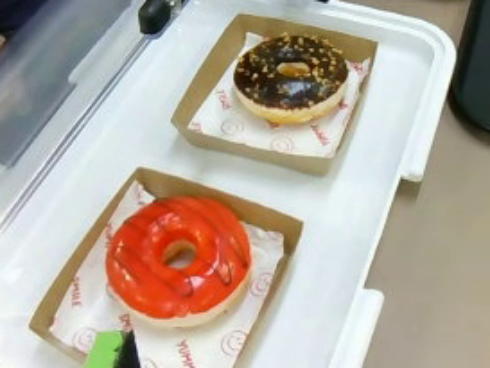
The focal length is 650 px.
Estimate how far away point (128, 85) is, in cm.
56.9
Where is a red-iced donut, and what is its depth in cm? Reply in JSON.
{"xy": [166, 293], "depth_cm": 39.5}
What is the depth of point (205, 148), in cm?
51.5
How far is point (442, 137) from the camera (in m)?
0.525
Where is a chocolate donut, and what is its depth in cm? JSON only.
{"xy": [293, 76], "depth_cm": 53.7}
